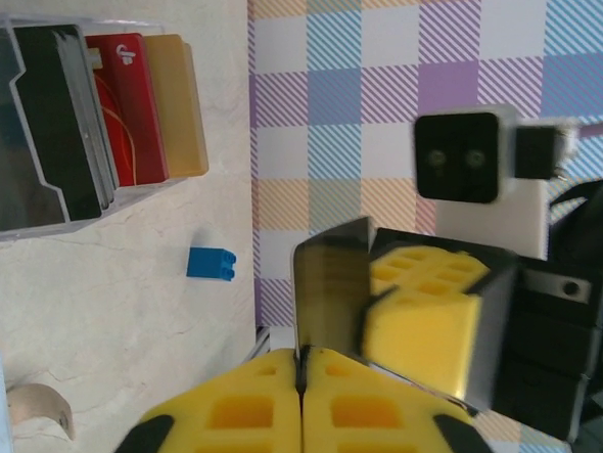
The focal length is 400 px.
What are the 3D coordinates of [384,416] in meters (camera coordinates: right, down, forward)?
(0.014, 0.033, 0.070)

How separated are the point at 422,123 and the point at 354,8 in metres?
0.527

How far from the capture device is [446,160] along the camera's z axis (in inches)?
7.24

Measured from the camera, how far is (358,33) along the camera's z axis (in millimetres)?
627

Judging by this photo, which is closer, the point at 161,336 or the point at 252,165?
the point at 161,336

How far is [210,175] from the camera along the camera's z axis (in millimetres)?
474

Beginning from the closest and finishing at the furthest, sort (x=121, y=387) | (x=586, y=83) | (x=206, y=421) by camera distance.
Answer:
(x=206, y=421), (x=121, y=387), (x=586, y=83)

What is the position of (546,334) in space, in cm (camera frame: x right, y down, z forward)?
(9.8, 4.3, 16.0)

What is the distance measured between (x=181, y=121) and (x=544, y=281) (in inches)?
8.65

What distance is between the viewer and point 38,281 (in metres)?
0.241

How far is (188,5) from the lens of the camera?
41.1cm

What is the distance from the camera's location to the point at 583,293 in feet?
0.521

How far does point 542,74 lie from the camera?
1.901 ft

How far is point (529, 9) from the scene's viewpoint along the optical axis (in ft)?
1.875

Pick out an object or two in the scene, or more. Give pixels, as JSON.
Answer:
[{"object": "thin dark grey plastic card", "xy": [330, 284]}]

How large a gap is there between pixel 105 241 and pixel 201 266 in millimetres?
134

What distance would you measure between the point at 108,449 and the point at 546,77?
0.693 m
